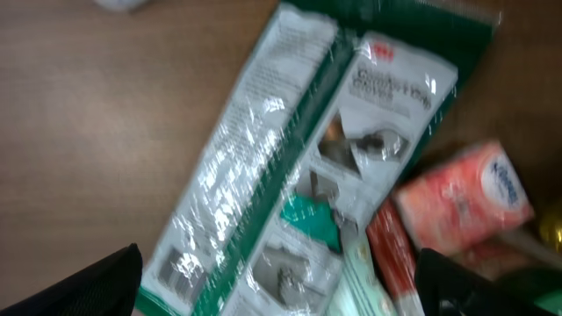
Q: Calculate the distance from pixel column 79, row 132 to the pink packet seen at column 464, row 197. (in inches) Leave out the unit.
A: 11.5
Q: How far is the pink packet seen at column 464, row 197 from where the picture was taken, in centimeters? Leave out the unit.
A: 18.3
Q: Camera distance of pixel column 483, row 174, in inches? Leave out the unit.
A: 7.2
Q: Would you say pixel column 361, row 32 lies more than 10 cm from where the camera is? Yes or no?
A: Yes
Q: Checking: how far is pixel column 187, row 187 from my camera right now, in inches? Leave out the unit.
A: 8.9
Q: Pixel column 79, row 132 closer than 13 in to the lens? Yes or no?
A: Yes
